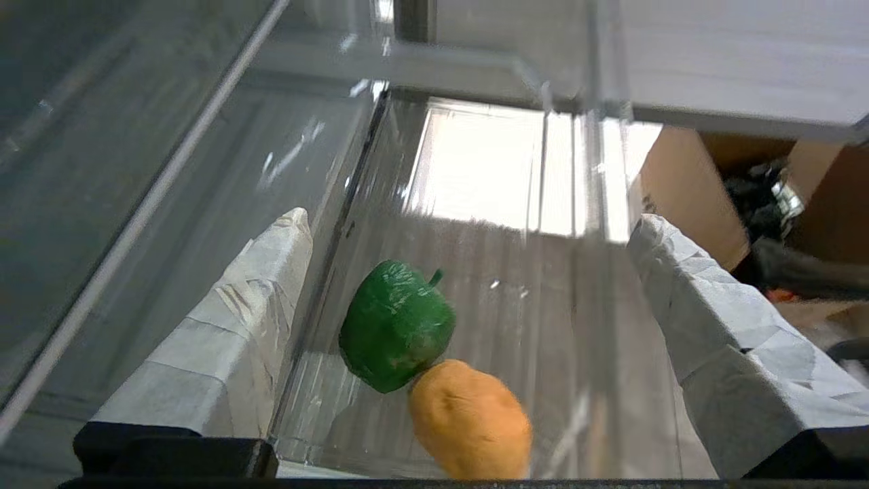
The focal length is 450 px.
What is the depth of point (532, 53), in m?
0.454
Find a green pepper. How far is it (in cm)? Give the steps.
Location: (399, 321)
Opposite edges: (370, 385), (422, 276)
Size in pixels = sqrt((422 - 370)^2 + (385 - 276)^2) = 121 px
True size: about 8.9 cm
Depth = focal length * true size / size in pixels = 450 * 8.9 / 121 = 33.1 cm
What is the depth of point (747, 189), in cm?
108.0
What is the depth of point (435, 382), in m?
0.306
